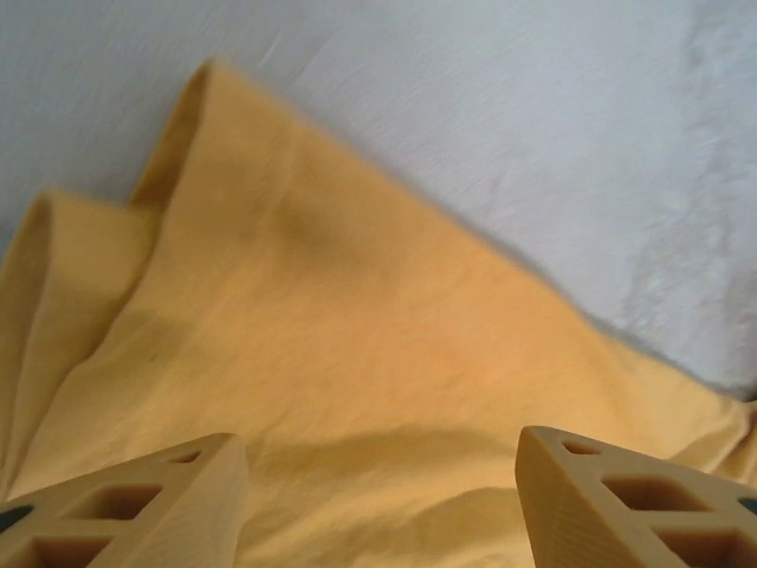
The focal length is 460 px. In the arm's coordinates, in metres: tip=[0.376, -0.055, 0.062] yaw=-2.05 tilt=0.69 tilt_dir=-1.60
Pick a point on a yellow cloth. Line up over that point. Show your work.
Yellow cloth: pixel (272, 296)
Where the gripper would land: (286, 383)
Gap right in the picture: about -0.004 m
Gap up in the picture: about 0.025 m
Picture right, in the arm's axes = (cos(yaw), sin(yaw)) = (cos(-2.05), sin(-2.05)) = (-0.461, -0.887)
Picture up, in the arm's axes = (-sin(yaw), cos(yaw)) = (0.887, -0.461)
Move = gap right * picture right + gap up * picture up = -0.004 * (-0.461, -0.887) + 0.025 * (0.887, -0.461) = (0.024, -0.008) m
Target = tip + move = (0.376, -0.055) + (0.024, -0.008) = (0.400, -0.063) m
Distance to move = sqrt(0.024^2 + (-0.008)^2) = 0.025 m
Lined up to begin with (within 0.02 m)? 0.025 >= 0.02, so no
